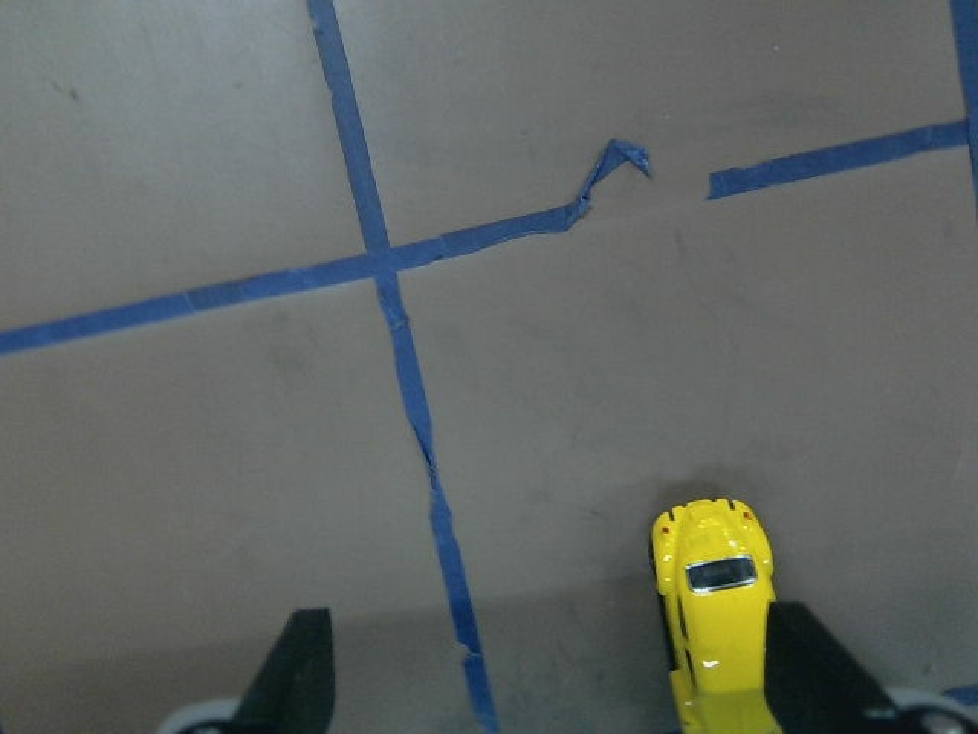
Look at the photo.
Q1. Give me the side offset to the car seen at [711, 549], measured from the fingertips. No need to be exact. Write numbers in words.
A1. Right by seventy-two millimetres

Q2. How far past the fingertips, in the pointing direction, is the car seen at [711, 549]? No need to be exact. Write numbers in words.
A2. One hundred twelve millimetres

